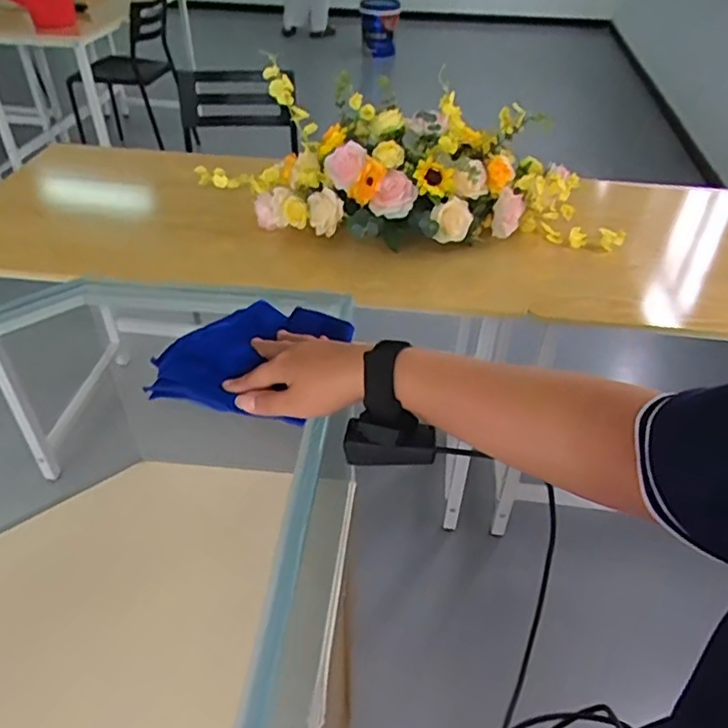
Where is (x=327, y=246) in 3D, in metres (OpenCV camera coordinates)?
(-0.070, -0.226, 1.204)

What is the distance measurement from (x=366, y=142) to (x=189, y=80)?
105.7 cm

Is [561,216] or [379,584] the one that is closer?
[561,216]

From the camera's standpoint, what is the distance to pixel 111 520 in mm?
855

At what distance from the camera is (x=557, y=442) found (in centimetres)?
40.9

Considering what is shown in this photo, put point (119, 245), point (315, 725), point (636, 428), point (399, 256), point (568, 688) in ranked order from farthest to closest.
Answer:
point (119, 245)
point (399, 256)
point (568, 688)
point (315, 725)
point (636, 428)

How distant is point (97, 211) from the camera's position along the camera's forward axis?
1.32 meters

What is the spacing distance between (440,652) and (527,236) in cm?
105.6

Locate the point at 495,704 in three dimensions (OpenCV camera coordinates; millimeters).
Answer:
(330, 853, 1570)

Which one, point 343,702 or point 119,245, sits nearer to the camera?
point 343,702

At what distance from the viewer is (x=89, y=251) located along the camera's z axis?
4.313 feet

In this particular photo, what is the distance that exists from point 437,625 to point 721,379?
2.951ft

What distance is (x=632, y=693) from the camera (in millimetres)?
783

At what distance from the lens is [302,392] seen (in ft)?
1.56

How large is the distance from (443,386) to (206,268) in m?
0.99

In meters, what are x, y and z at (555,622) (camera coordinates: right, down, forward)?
(0.249, 0.336, 0.816)

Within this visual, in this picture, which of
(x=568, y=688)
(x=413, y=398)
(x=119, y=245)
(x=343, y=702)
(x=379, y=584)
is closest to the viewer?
(x=413, y=398)

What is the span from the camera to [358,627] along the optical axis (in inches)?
61.76

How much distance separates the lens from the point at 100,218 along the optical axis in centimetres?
132.9

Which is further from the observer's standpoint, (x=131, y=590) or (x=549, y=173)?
(x=549, y=173)

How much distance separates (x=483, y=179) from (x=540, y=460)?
835 millimetres

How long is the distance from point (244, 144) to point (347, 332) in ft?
5.19

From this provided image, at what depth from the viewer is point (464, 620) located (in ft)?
5.24
